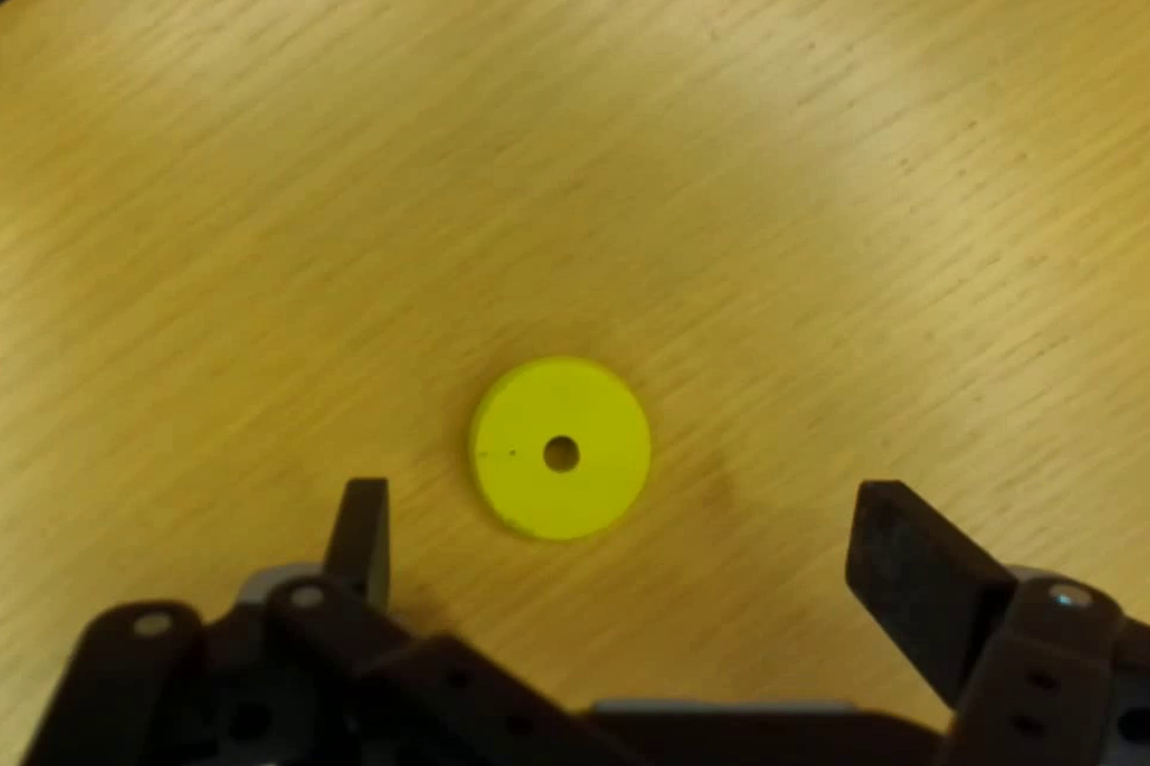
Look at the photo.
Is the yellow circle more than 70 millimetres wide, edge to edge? No
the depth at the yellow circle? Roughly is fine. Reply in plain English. From where the picture was taken, the yellow circle is about 174 millimetres away.
